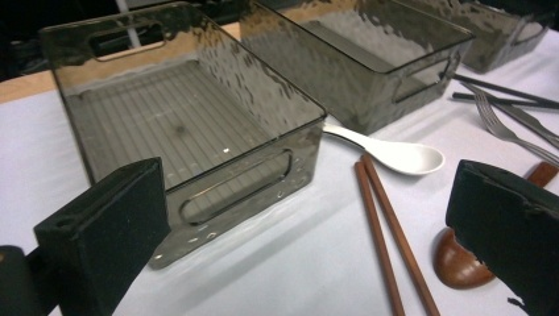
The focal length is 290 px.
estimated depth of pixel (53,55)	28.6 cm
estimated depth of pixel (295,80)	34.9 cm
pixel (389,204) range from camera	23.8 cm
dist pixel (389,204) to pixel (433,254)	4.8 cm
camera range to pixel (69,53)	30.6 cm
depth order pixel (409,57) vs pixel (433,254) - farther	pixel (409,57)
